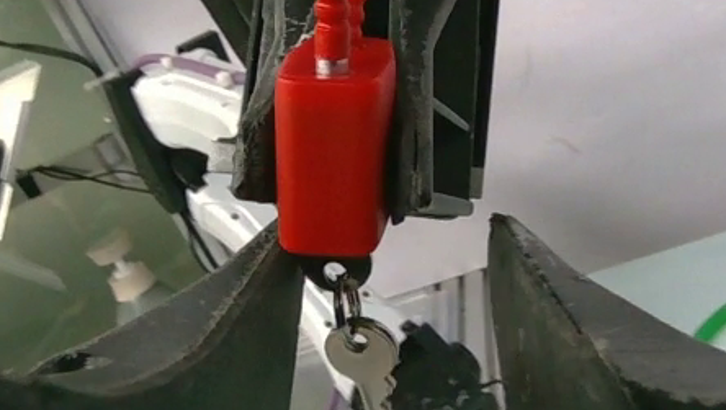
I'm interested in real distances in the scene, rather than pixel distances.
A straight line from point <429, 280> to point <641, 36> would be 36 cm long.
The distance from the camera to point <641, 36> is 68 cm.
Along the camera's viewing axis, point <429, 280> is 84 cm out.
Point <712, 89> is at a depth of 69 cm.
Of point <411, 160> and point <458, 102>, the one with the larger depth is point <458, 102>.
